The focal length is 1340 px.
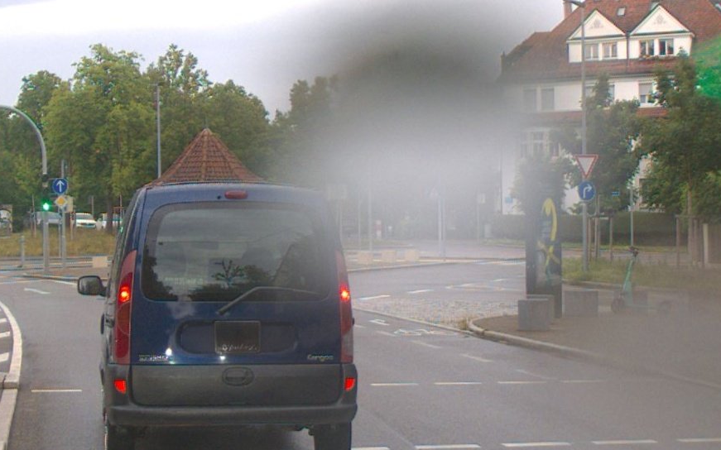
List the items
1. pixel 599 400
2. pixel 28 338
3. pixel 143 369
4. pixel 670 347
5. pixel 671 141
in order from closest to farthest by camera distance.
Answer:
pixel 143 369, pixel 599 400, pixel 670 347, pixel 28 338, pixel 671 141

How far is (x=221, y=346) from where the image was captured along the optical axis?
26.2 ft

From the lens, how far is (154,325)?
7.88 metres

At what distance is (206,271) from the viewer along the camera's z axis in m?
8.40

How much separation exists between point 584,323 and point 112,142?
198 feet

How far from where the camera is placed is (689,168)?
38409 millimetres

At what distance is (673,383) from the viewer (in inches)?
551

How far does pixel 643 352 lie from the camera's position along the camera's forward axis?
1634 cm

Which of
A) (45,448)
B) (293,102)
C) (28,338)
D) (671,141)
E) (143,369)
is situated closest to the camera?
(143,369)

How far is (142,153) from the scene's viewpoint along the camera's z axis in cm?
7728

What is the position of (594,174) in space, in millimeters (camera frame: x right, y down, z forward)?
(7966, -1627, 46099)

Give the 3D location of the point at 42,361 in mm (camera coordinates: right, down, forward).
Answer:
(-3894, 1588, 16171)

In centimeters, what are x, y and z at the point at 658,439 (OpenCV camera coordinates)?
(223, 154, 1018)

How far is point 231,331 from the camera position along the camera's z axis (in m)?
7.98

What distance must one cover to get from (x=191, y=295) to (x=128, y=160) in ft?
232

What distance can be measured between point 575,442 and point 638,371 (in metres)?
5.52

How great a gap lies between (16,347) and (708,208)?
1330 inches

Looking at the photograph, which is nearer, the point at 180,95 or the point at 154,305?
the point at 154,305

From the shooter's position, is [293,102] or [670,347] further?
[293,102]

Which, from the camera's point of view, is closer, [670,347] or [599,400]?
[599,400]

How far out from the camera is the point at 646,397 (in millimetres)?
12525

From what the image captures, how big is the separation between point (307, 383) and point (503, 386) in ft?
18.6

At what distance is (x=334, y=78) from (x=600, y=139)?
32.2m
